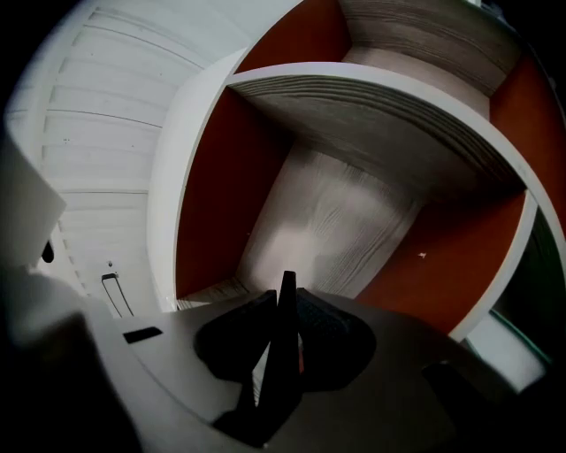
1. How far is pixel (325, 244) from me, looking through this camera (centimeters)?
17.6
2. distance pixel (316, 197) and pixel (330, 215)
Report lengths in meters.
0.031
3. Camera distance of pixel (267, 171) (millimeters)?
182
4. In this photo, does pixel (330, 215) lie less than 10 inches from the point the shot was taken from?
Yes.
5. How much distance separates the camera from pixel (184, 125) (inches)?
16.6
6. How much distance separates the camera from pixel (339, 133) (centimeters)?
9.3
